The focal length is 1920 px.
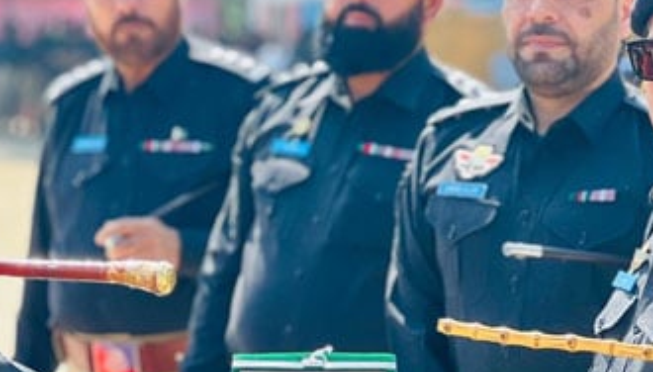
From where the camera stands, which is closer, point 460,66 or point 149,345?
point 149,345

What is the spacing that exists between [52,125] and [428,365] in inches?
85.6

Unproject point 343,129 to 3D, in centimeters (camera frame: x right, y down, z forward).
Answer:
(5, -16, 543)

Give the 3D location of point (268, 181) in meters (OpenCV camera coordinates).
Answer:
(-0.17, -0.01, 5.46)

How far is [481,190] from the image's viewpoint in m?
4.64

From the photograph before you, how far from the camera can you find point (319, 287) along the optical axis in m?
5.22

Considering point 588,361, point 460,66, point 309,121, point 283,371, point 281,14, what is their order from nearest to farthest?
1. point 283,371
2. point 588,361
3. point 309,121
4. point 460,66
5. point 281,14

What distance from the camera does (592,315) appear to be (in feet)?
14.5

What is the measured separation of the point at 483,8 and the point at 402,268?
69.6 feet

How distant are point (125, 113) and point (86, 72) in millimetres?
398

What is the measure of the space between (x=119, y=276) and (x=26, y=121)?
28.1 metres

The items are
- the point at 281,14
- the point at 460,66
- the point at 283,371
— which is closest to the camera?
the point at 283,371

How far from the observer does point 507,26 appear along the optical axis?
4.71 m

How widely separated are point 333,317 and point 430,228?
1.84ft

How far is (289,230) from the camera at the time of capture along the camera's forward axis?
5.34m

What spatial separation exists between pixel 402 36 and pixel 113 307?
1274mm

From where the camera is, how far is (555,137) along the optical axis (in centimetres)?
464

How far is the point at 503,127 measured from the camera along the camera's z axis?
4.76m

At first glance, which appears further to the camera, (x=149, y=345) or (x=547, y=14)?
(x=149, y=345)

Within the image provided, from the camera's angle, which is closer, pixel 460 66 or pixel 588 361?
pixel 588 361

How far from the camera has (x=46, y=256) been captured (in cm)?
631

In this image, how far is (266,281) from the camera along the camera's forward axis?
5.32 metres

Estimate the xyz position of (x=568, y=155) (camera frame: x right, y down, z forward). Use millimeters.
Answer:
(582, -74, 4620)
